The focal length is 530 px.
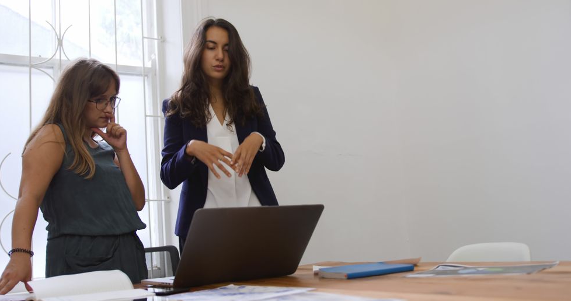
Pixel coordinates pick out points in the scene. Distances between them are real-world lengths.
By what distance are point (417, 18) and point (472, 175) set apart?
116 cm

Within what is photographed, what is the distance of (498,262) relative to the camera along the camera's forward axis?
1224 mm

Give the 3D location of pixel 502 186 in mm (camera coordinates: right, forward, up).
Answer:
(1268, 3091, -209)

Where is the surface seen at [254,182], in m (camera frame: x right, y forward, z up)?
(-0.11, 1.93, -0.11)

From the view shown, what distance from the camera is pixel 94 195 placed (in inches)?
65.6

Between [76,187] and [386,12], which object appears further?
[386,12]

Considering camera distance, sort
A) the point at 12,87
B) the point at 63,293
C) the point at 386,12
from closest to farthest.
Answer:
the point at 63,293
the point at 12,87
the point at 386,12

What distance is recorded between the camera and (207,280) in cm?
116

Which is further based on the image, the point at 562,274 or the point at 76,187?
the point at 76,187

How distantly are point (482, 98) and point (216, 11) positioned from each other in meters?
1.66

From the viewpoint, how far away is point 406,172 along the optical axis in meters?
3.68

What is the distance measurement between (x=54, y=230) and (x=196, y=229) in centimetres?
77

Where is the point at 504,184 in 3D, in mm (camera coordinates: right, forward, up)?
(1272, 3086, -199)

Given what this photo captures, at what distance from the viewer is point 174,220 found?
2.84 m

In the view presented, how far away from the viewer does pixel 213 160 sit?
1.66 m

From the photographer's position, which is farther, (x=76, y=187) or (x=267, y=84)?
(x=267, y=84)

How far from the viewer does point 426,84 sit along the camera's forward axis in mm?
3561

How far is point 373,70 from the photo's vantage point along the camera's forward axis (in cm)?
370

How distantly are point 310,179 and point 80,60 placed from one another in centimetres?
175

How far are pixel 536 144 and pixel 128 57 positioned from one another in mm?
2303

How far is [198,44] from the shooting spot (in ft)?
6.76

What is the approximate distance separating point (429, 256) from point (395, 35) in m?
1.56

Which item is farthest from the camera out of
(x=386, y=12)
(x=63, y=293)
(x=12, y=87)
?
(x=386, y=12)
